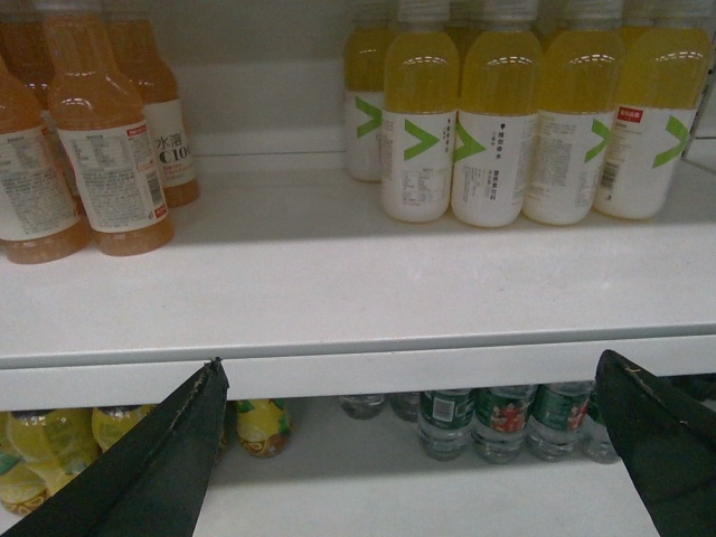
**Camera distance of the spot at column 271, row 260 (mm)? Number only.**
374

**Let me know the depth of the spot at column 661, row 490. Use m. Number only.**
0.08

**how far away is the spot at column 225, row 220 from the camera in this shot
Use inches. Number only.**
17

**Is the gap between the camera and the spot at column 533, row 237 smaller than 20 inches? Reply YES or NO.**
YES

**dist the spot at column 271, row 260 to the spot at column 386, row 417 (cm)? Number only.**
32

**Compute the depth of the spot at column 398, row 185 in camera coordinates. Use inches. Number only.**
16

